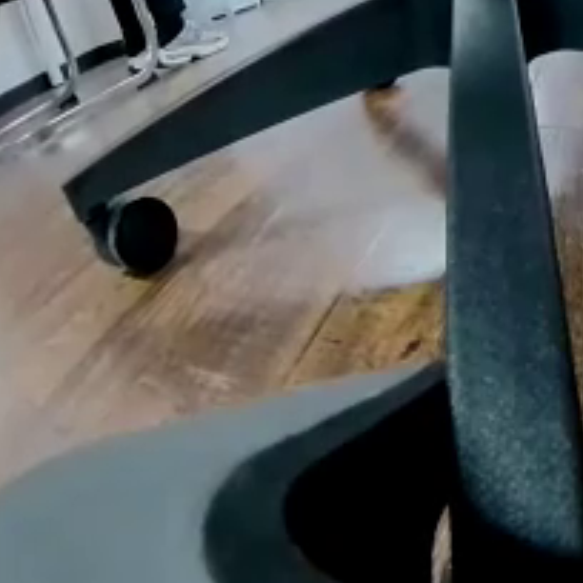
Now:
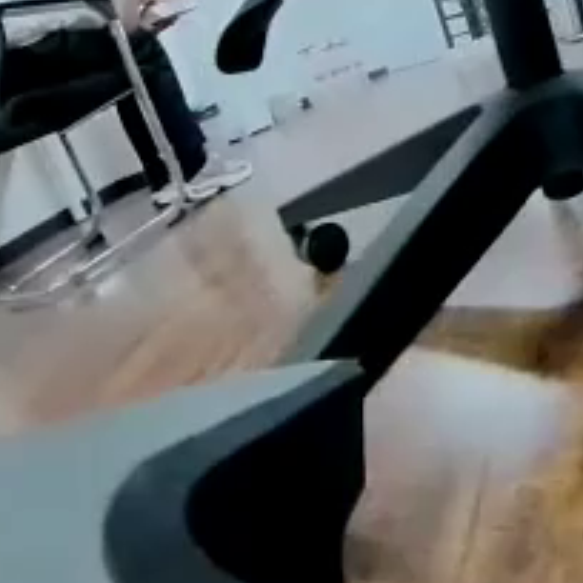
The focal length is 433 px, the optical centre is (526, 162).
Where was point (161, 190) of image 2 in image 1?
[137, 55]
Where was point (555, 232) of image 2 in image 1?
hidden
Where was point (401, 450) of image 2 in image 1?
[289, 276]
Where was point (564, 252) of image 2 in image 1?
hidden
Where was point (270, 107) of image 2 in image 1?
out of view
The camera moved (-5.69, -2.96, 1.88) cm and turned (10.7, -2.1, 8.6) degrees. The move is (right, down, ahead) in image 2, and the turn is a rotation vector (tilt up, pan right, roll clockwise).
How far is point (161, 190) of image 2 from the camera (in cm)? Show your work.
Match in image 1: (137, 55)
Lens distortion: too large to triangulate
Depth ≈ 111.6 cm
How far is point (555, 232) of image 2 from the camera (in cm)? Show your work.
Match in image 1: hidden, so can't triangulate
Depth ≈ 43.9 cm
